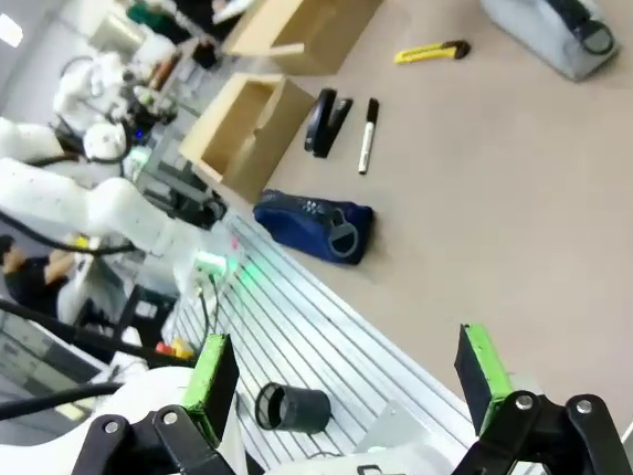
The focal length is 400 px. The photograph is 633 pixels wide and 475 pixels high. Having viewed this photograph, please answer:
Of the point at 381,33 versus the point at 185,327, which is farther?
the point at 185,327

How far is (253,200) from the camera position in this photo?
2.561ft

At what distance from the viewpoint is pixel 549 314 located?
32.0 cm

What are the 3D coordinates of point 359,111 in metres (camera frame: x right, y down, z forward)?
(0.072, -0.211, 0.648)

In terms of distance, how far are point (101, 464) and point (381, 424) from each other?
20.98 inches

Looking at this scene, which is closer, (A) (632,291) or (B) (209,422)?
(B) (209,422)

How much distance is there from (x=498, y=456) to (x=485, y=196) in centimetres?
38.5

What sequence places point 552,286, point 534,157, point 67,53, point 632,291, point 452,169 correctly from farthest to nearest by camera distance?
point 67,53 → point 452,169 → point 534,157 → point 552,286 → point 632,291

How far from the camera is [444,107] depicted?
50.9cm

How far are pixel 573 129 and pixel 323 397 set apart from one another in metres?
0.55

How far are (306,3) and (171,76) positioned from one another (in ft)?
5.10

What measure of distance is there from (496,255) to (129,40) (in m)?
6.58

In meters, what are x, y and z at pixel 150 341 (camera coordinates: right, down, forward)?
(-1.049, 0.660, 2.344)

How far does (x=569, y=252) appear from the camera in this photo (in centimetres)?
32.5

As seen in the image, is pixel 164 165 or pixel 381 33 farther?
pixel 164 165

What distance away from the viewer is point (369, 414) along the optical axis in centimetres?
57.5

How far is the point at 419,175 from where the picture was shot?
49.9cm

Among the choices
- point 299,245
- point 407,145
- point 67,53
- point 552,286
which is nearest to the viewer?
point 552,286

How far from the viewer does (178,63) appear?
2227 mm

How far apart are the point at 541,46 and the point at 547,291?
0.29 meters

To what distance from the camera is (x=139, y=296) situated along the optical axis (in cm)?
237.4

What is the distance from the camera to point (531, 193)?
375 mm

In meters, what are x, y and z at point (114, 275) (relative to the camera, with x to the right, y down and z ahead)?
(-1.529, 0.288, 2.775)
